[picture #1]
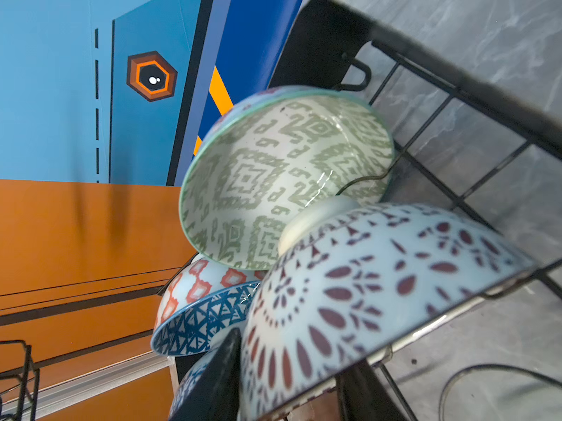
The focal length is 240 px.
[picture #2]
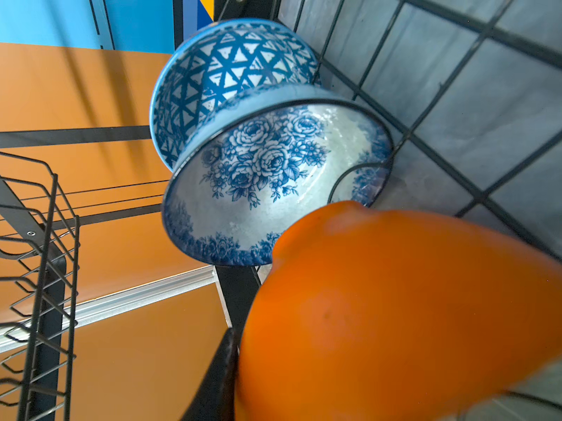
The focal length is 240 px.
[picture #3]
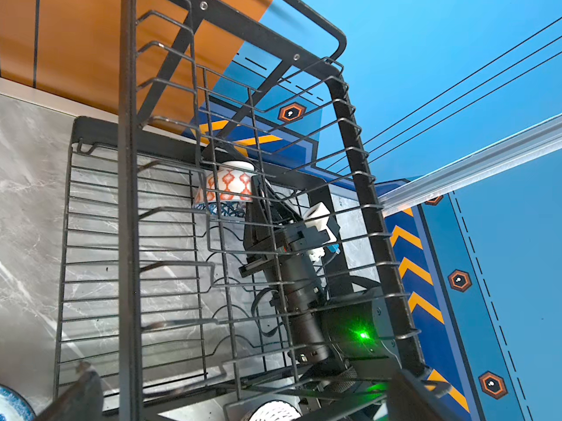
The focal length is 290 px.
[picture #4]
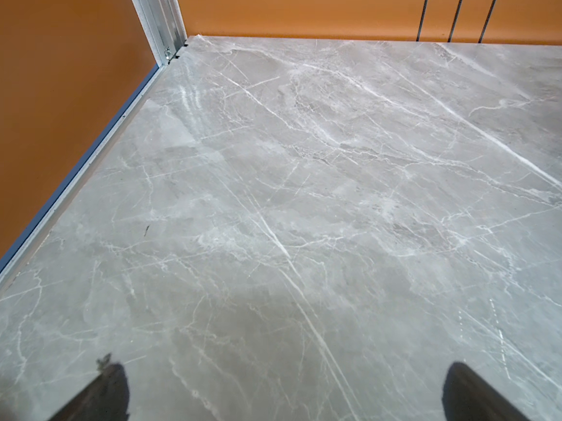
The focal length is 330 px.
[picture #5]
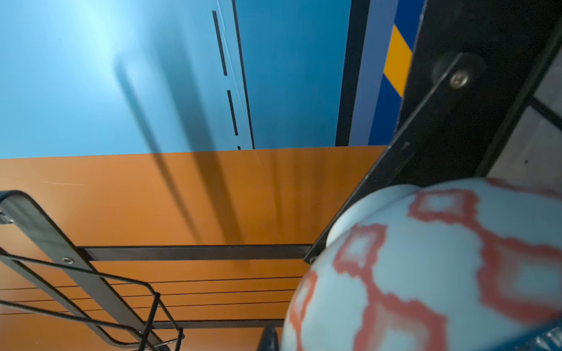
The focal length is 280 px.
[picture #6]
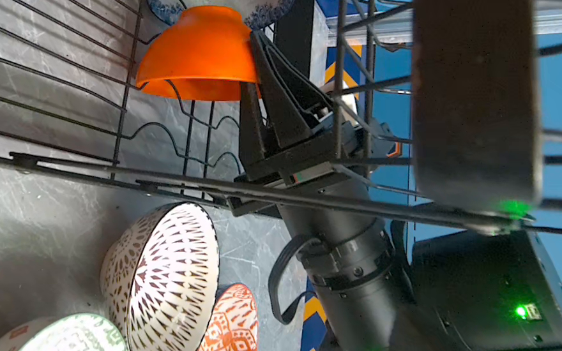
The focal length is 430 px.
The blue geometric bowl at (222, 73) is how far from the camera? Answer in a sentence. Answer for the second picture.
The z-distance from the camera to the blue geometric bowl at (222, 73) is 13.7 cm.

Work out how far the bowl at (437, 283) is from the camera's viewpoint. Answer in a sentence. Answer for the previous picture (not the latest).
The bowl at (437, 283) lies at roughly 5.5 cm from the camera.

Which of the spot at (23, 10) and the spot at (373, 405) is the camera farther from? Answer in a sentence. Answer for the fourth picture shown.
Of the spot at (23, 10) and the spot at (373, 405), the one sitting further away is the spot at (23, 10).

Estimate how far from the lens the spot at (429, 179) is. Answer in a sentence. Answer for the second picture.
The spot at (429, 179) has a depth from the camera of 12.7 cm.

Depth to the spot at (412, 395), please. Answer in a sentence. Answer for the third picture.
In camera coordinates, the spot at (412, 395) has a depth of 9.0 cm.

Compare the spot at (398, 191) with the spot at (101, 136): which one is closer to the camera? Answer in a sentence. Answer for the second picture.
Out of the spot at (398, 191) and the spot at (101, 136), closest to the camera is the spot at (398, 191).

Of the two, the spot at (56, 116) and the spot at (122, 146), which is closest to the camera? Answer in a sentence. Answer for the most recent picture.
Between the spot at (56, 116) and the spot at (122, 146), the one that comes first in depth is the spot at (56, 116).

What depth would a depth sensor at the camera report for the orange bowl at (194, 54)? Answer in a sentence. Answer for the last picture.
The image puts the orange bowl at (194, 54) at a depth of 26.6 cm.

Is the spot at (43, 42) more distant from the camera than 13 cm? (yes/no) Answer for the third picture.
Yes.

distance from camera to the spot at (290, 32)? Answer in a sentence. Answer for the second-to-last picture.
The distance between the lens and the spot at (290, 32) is 16.2 cm.

